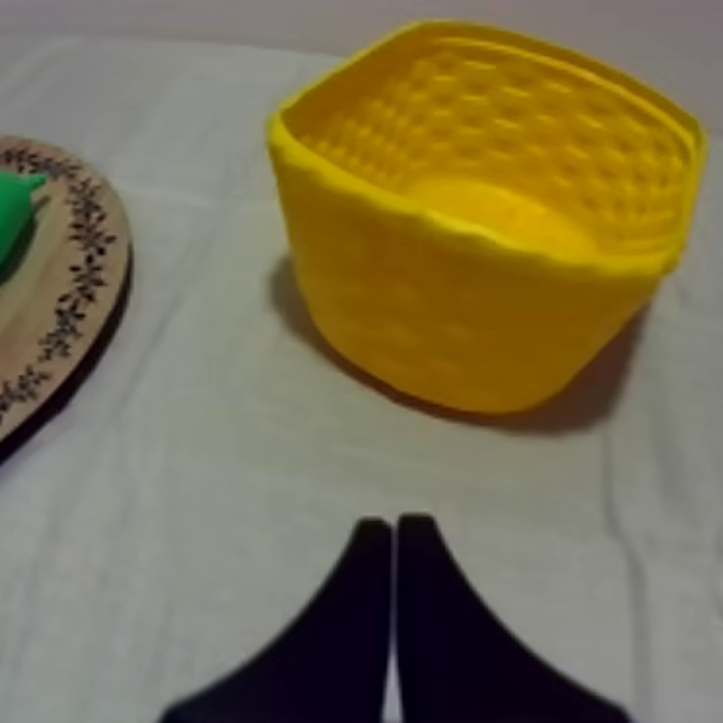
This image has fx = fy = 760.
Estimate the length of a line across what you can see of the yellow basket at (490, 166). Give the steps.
Real size: about 16.0 cm
Opposite edges: (271, 150), (658, 279)
Apparent size = sqrt((658 - 271)^2 + (279 - 150)^2) = 408 px
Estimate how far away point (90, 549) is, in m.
0.268
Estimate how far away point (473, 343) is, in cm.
30.6
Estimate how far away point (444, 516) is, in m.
0.309
